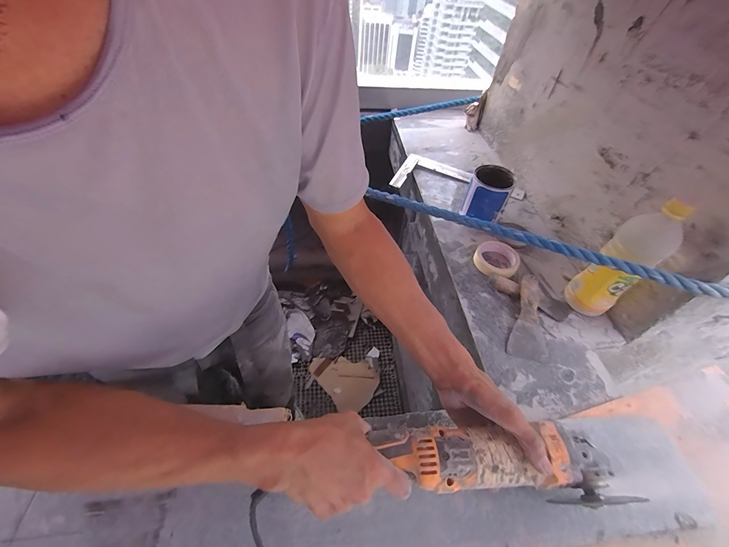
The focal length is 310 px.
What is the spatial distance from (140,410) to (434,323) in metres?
0.321

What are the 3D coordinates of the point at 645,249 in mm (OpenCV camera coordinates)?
(465, -39, 512)

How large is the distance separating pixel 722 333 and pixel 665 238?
12.90 inches

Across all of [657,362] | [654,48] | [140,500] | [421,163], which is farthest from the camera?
[421,163]

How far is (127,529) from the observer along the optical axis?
35.7cm

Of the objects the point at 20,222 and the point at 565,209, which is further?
the point at 565,209

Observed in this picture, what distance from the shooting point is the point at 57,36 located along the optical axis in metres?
0.126

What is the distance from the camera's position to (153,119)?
16.6 centimetres

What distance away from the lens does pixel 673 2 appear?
0.507 metres

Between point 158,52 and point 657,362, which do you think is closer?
point 158,52

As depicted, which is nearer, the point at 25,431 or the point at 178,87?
the point at 178,87

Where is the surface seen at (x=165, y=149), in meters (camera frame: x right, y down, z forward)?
(-0.116, -0.073, 0.180)

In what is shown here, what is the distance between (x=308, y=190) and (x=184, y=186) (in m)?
0.118

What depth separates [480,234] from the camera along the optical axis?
30.67 inches

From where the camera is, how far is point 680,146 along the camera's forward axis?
0.504 meters

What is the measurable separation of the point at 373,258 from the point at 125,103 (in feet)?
0.906

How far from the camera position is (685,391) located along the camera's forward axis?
54.9 cm

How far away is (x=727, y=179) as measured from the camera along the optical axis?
0.448 m

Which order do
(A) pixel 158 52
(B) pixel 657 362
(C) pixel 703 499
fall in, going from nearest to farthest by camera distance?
(A) pixel 158 52
(C) pixel 703 499
(B) pixel 657 362

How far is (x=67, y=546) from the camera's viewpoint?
0.347 meters

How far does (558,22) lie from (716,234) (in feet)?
2.102

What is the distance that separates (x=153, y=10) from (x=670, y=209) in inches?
25.83

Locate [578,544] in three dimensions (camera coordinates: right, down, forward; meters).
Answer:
(0.267, 0.338, 0.386)
